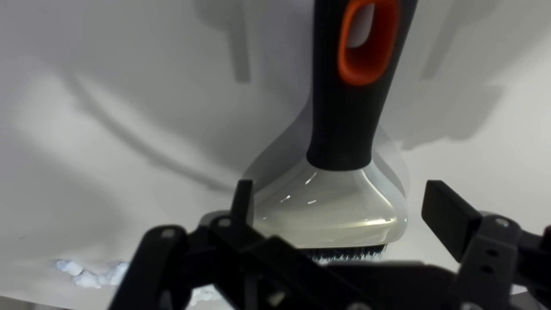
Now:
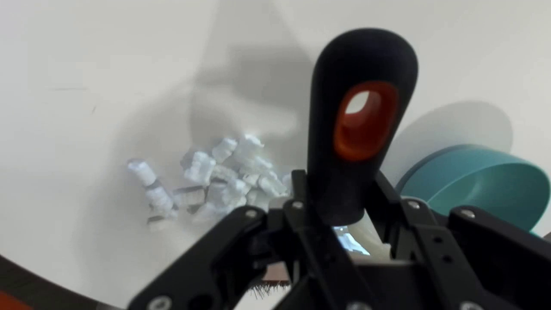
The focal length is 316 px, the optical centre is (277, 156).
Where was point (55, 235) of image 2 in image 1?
out of view
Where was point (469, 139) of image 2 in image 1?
hidden
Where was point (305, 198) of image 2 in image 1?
on the gripper
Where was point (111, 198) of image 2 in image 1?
[40, 272]
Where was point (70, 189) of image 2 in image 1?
[2, 265]
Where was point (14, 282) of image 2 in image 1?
out of view
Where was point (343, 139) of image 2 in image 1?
moved
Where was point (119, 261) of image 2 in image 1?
[49, 293]
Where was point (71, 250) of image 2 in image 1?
[4, 286]
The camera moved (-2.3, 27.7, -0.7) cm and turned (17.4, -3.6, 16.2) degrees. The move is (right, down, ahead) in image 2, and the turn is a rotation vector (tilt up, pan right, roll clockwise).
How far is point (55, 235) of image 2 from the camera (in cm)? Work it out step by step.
In image 1: out of view, so can't triangulate
Estimated depth ≈ 35.2 cm
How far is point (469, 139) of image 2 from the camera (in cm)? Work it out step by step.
In image 1: hidden, so can't triangulate
Estimated depth ≈ 37.8 cm
